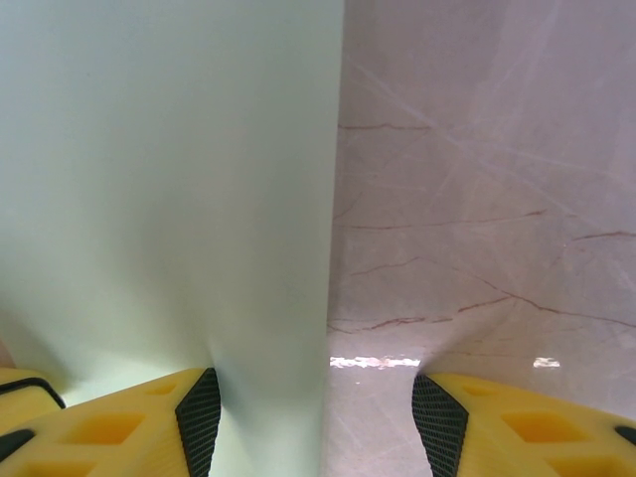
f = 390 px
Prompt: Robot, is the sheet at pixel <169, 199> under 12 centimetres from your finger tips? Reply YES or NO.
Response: YES

